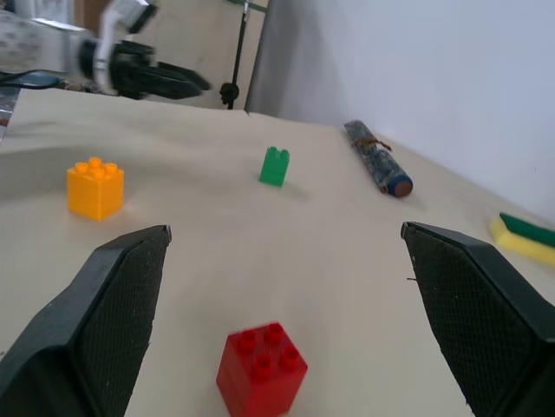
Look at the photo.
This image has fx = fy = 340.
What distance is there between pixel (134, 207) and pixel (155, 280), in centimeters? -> Looks like 26.0 centimetres.
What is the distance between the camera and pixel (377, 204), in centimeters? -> It's 48.2 centimetres away.
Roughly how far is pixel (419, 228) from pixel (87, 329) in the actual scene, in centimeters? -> About 8.3 centimetres, straight-line.
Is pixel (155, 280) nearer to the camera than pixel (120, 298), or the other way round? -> Pixel (120, 298) is closer to the camera.
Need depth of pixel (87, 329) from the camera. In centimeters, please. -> Looks like 5.7 centimetres.
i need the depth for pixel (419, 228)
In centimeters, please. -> I'd say 9.6 centimetres.
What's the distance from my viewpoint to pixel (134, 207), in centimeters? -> 33.0 centimetres from the camera.
